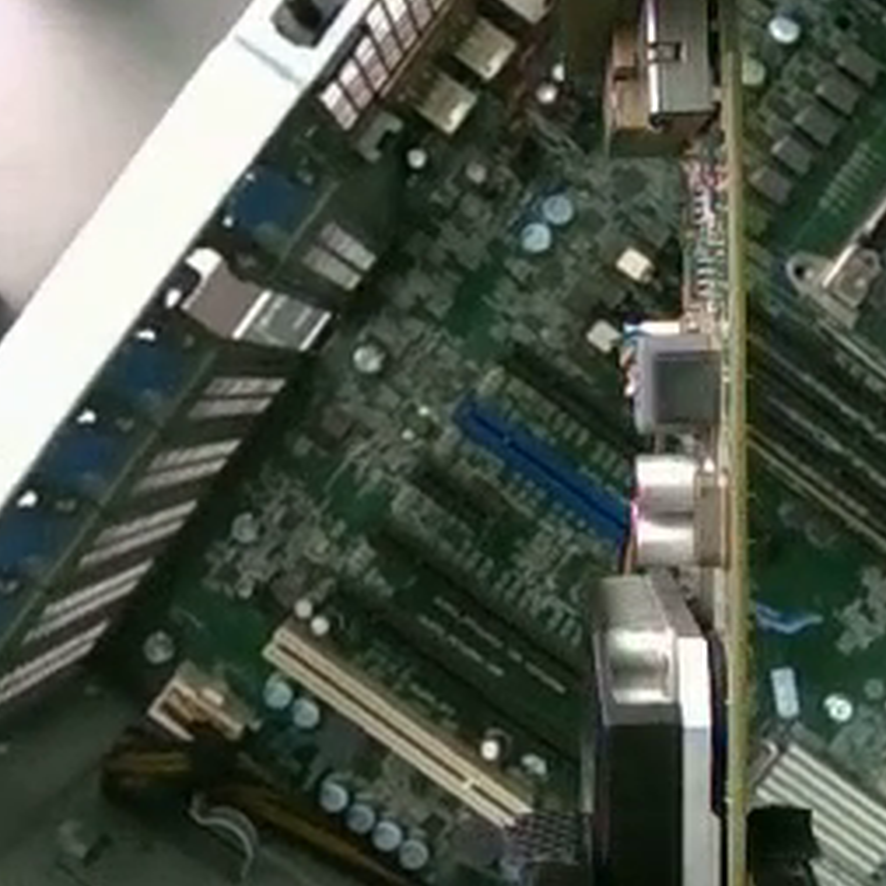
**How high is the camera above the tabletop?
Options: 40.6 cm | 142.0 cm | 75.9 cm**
40.6 cm

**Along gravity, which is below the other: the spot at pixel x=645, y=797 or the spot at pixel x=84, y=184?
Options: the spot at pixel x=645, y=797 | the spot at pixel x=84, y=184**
the spot at pixel x=84, y=184

